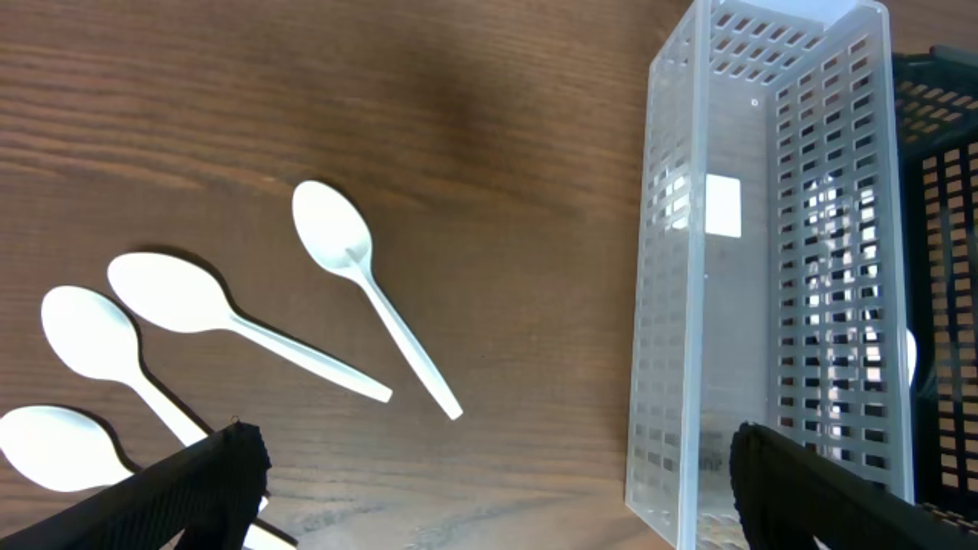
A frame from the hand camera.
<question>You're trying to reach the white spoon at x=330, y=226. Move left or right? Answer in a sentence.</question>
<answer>To line up with the white spoon at x=330, y=226, the gripper must shift left.</answer>
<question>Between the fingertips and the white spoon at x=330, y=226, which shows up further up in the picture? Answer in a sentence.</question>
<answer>In the picture, the white spoon at x=330, y=226 appears further up.</answer>
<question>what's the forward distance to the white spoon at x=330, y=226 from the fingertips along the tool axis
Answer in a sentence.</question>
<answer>Along the gripper's pointing direction, the white spoon at x=330, y=226 lies ahead of the fingertips by 9 in.</answer>
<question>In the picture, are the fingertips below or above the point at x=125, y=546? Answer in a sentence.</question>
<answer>In the picture, the fingertips are above the point at x=125, y=546.</answer>
